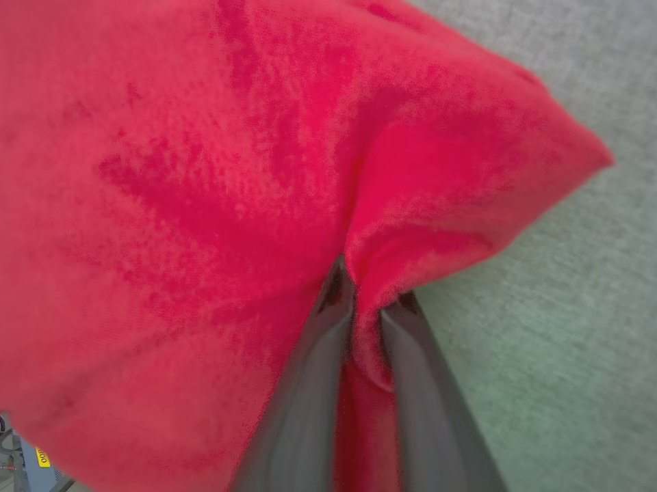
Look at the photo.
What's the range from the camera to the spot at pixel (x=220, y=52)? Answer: 9.7 centimetres
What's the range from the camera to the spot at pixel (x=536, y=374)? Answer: 8.3 centimetres
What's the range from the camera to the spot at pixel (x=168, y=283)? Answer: 10.7 centimetres
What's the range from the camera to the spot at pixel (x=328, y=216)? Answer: 9.6 centimetres
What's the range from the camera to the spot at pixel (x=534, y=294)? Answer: 7.9 centimetres
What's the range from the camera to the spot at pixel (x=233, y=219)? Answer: 10.1 centimetres
